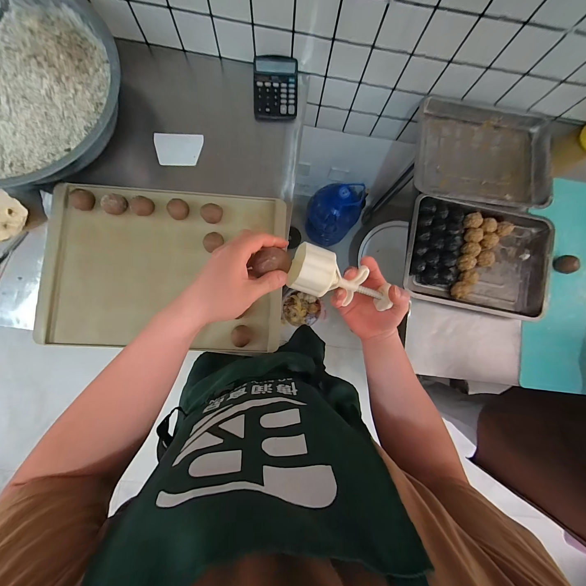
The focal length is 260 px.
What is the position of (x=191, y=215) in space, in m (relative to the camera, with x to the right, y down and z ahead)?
(-0.259, -0.199, 0.662)

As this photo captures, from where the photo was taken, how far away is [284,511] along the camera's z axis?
199 mm

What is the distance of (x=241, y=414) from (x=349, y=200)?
0.970m

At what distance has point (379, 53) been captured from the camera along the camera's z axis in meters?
0.645

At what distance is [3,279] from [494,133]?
1.320 metres

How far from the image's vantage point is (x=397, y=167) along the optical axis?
1.108 m

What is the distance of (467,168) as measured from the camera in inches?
28.32

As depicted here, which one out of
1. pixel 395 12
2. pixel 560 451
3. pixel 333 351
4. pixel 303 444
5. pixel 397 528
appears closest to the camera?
pixel 397 528

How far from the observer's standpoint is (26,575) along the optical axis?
0.571ft

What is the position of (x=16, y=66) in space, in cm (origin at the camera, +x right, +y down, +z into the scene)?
(-59.5, -48.7, 55.8)

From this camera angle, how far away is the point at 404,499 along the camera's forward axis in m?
0.231

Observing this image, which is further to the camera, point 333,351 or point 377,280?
point 333,351

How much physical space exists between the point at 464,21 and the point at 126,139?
86.1 cm

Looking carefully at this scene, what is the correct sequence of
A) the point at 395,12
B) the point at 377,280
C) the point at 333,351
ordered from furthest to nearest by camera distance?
the point at 333,351 → the point at 395,12 → the point at 377,280

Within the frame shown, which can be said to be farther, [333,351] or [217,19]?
[333,351]

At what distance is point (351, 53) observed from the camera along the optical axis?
2.158ft

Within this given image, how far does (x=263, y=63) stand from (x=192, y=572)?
0.931 metres

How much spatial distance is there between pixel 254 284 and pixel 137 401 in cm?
17.6

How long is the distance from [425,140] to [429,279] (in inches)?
15.11

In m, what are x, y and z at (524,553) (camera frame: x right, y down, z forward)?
(0.204, 0.230, 0.229)

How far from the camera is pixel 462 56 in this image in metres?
0.607

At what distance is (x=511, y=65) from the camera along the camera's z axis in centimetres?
66.1

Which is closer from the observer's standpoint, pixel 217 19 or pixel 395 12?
pixel 395 12
